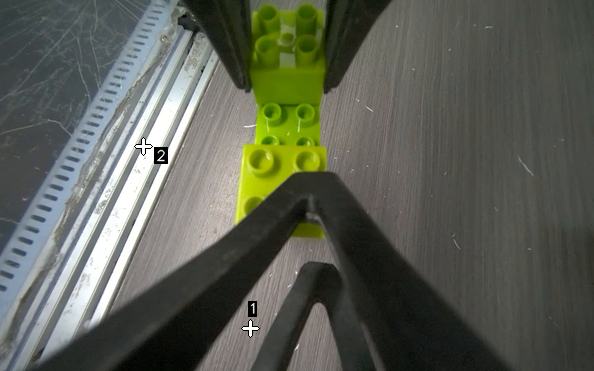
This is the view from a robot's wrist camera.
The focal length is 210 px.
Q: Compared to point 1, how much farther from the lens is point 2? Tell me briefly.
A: I'd say 0.051 meters.
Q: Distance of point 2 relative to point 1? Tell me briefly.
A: About 0.217 meters, straight-line.
